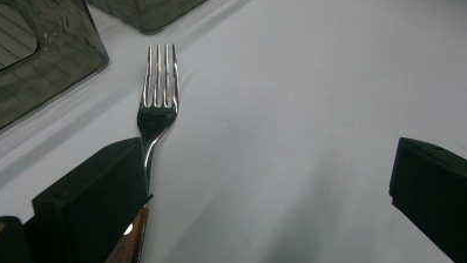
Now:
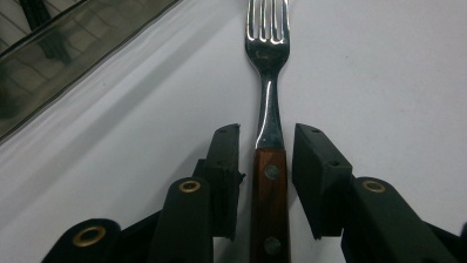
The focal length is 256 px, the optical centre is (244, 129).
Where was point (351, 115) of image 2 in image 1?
[222, 172]
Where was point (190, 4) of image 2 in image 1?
[99, 79]
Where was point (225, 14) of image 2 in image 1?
[128, 87]
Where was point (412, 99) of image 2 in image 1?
[280, 155]
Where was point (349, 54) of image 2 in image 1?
[229, 118]
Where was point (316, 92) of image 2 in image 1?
[193, 152]
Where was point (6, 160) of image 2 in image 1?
out of view
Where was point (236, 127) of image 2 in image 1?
hidden
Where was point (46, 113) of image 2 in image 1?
out of view
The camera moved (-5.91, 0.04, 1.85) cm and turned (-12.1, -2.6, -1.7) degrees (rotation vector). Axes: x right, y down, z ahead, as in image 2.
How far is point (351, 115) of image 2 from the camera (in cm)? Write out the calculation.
Match in image 1: (222, 172)
Lens distortion: small
Without the rotation = (222, 172) rotated by (12.1, 2.6, 1.7) degrees = (233, 117)
Disparity in x = 233 − 351 = -118 px
Pixels from centre = 233 − 244 = -11 px
Depth = (focal length × move right − pixels from centre × move ahead) / disparity = (256 × (-5.91) − (-11) × 1.85) / (-118) = (-1512.96 − (-20.35)) / (-118) = -1492.61 / (-118) = 12.6 cm
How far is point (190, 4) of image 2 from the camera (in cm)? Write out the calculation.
Match in image 1: (99, 79)
Lens distortion: small
Without the rotation = (99, 79) rotated by (12.1, 2.6, 1.7) degrees = (107, 17)
Disparity in x = 107 − 190 = -83 px
Pixels from centre = 107 − 244 = -137 px
Depth = (focal length × move right − pixels from centre × move ahead) / disparity = (256 × (-5.91) − (-137) × 1.85) / (-83) = (-1512.96 − (-253.45)) / (-83) = -1259.51 / (-83) = 15.2 cm
